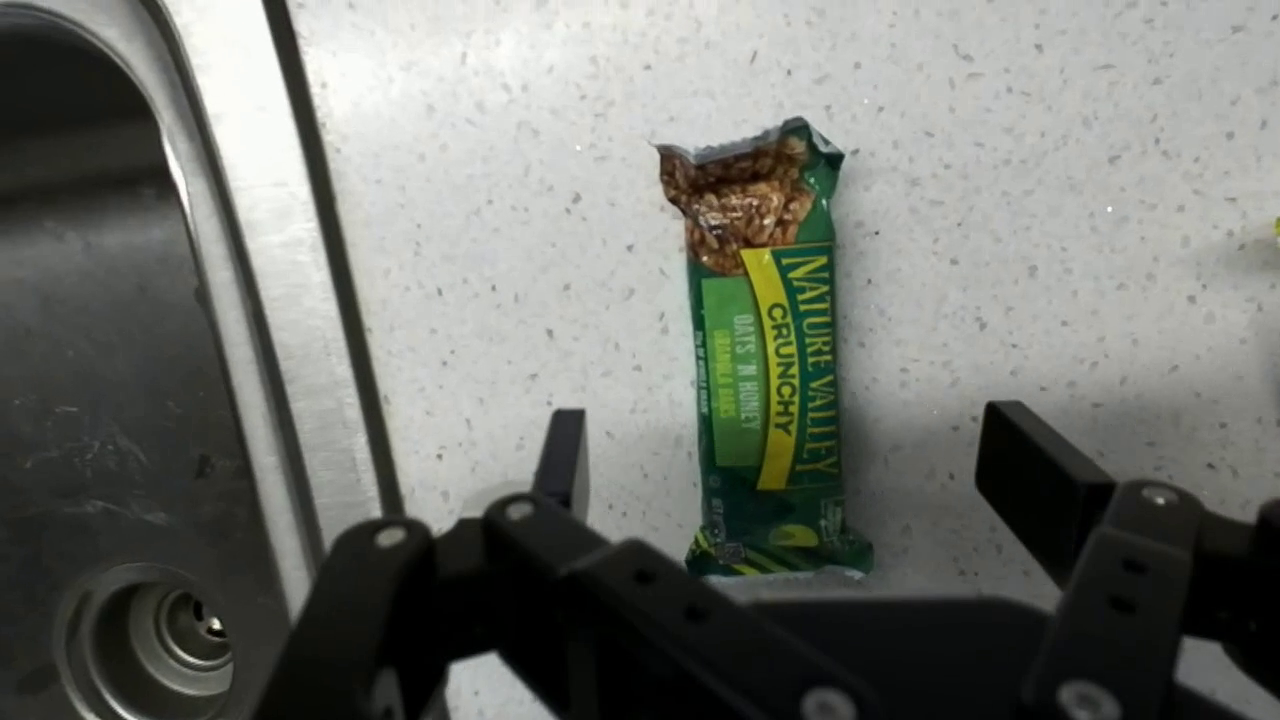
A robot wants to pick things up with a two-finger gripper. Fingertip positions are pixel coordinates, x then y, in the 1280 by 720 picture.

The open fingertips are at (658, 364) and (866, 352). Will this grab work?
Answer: Yes

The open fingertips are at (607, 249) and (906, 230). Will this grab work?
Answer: Yes

